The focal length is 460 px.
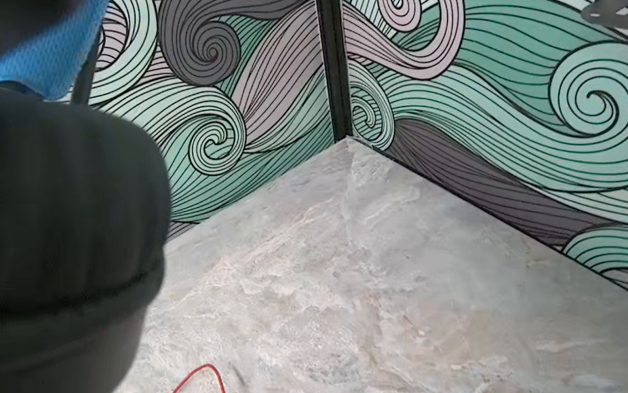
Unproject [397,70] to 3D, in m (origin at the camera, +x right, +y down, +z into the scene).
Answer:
(0.132, -0.189, 0.768)

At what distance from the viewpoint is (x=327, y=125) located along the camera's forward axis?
941 mm

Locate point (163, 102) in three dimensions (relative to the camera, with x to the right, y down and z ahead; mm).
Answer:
(-242, -139, 716)

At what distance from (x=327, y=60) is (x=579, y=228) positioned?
1.588 ft

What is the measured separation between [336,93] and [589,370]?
1.925 feet

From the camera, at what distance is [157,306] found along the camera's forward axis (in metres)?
0.648

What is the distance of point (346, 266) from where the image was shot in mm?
657

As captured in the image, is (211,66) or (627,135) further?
(211,66)

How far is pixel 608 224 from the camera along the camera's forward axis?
22.98 inches

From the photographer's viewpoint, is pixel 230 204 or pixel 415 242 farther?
pixel 230 204

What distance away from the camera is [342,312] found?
1.962 feet

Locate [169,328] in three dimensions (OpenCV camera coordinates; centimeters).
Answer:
(-20.3, 17.3, 61.7)

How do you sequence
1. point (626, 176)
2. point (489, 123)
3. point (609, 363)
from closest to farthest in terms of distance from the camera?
point (609, 363)
point (626, 176)
point (489, 123)

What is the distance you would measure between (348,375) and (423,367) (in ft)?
0.275

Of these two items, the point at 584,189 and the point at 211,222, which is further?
the point at 211,222

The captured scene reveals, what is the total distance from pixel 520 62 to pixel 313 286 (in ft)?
1.219

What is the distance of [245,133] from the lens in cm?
83.2

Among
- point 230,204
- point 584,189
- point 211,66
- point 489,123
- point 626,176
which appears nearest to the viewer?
point 626,176

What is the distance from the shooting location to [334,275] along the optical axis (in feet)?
2.127

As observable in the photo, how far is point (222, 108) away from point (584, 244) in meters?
0.564

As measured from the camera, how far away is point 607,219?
58.4 centimetres

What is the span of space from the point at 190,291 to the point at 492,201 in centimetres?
46.9

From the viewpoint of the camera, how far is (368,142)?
90.8 cm
